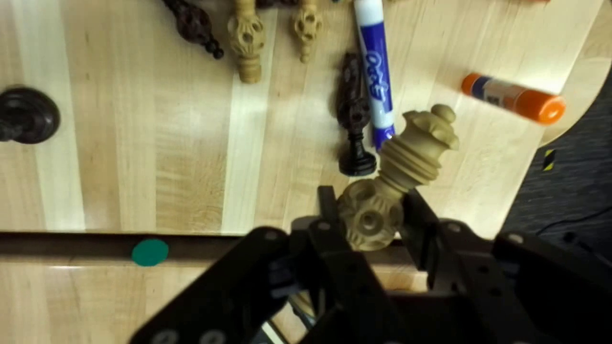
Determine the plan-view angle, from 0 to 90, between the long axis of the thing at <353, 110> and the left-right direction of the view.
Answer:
86°
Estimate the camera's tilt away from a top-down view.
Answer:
28°
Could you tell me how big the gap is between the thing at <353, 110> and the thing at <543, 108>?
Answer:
0.085 metres
